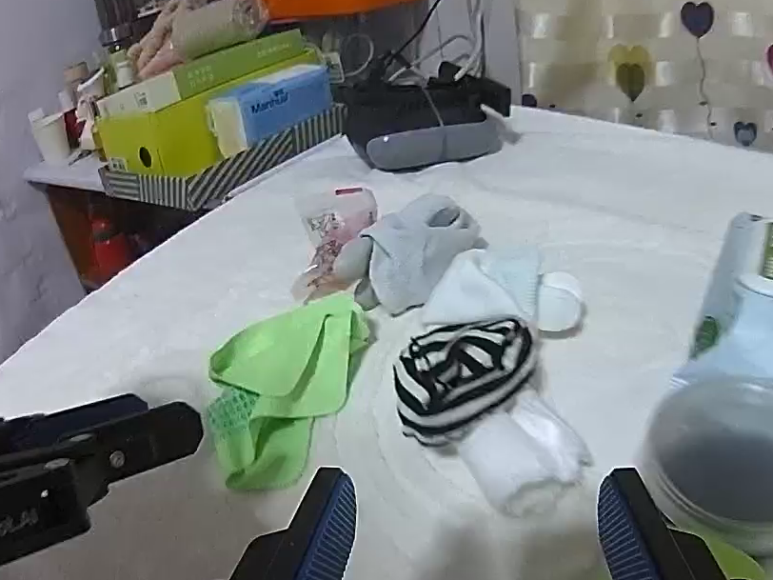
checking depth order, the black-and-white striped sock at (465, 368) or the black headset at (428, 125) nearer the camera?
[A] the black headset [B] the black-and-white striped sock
B
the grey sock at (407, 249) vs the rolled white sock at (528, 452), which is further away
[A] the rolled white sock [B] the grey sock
B
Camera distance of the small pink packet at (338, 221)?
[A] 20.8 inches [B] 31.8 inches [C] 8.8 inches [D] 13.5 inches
D
